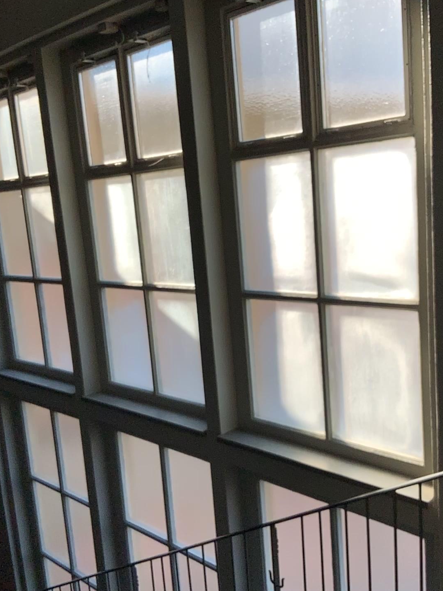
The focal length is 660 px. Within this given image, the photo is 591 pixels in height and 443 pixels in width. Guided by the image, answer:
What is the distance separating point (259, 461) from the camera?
4.03 m

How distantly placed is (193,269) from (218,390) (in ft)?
2.60

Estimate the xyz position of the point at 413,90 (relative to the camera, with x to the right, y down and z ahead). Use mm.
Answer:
(876, -934, 3032)

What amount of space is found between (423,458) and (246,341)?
150 cm

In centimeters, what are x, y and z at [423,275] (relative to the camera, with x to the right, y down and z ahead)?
(89, -9, 292)

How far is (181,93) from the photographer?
4.11 m

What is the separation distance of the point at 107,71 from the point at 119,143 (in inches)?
20.2

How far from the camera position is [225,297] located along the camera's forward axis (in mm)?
4217

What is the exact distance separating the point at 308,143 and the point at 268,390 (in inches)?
62.2

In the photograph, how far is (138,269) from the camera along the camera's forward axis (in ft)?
16.4

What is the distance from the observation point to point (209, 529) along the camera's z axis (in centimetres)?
456

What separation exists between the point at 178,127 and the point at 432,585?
2.99 meters

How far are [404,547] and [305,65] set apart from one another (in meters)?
2.67

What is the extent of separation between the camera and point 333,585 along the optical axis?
3300 mm

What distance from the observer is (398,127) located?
3.20m

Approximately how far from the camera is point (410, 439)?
3.47 meters

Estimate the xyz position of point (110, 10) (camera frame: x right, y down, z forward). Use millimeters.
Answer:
(-712, -1836, 4385)

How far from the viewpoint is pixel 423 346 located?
2.96 m
